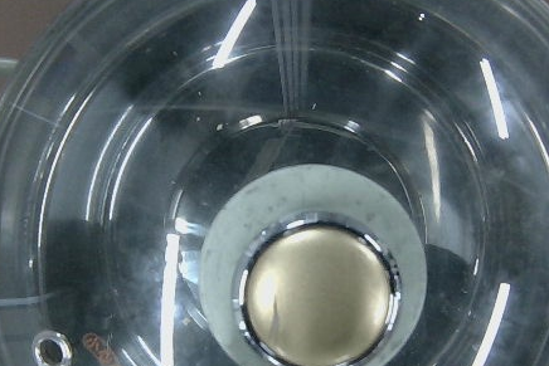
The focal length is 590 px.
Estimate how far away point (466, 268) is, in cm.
27.7
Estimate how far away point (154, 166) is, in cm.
28.1
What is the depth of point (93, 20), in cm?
20.3
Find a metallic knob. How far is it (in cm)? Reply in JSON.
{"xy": [317, 298], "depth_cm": 15.0}
